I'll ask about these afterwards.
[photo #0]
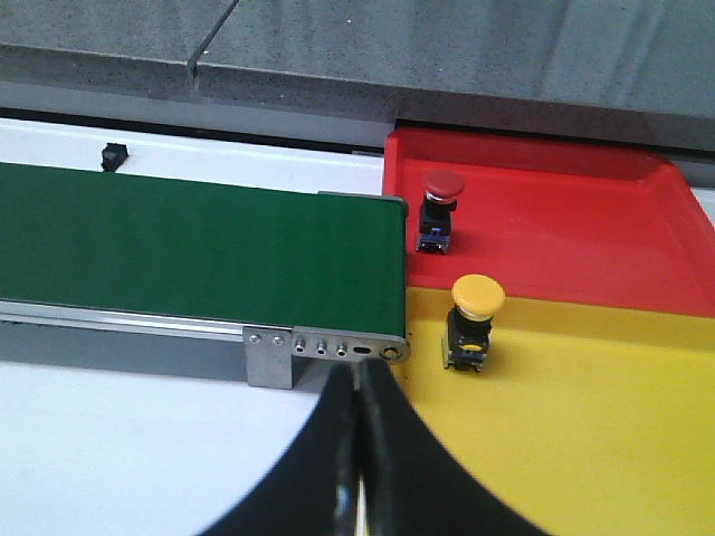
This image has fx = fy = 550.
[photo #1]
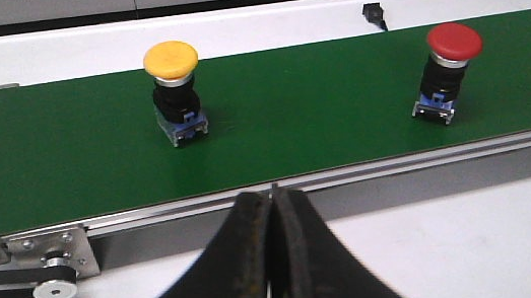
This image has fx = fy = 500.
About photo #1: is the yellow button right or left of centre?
left
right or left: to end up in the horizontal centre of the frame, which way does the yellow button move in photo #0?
left
